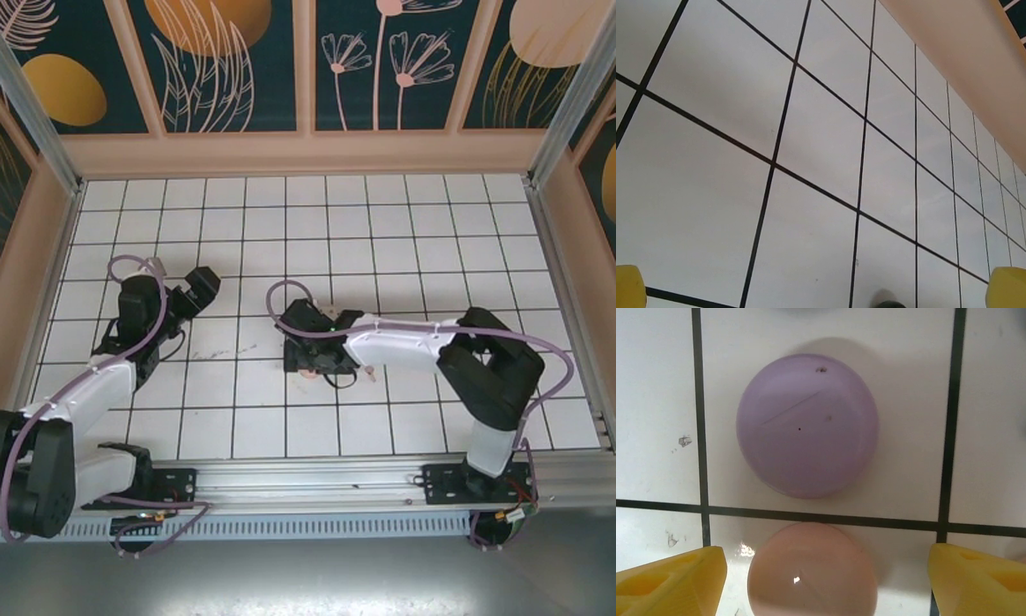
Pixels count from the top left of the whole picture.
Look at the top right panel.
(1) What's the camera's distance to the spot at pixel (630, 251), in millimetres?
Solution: About 168 millimetres.
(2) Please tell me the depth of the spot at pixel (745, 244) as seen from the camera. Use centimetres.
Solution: Its depth is about 21.7 centimetres.
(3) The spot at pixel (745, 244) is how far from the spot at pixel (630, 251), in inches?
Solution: approx 2.7 inches
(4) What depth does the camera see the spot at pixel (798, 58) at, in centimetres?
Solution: Depth: 30.7 centimetres.
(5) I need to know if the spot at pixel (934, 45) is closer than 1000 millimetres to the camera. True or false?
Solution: True.
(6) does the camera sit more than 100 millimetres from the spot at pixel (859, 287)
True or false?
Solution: True.
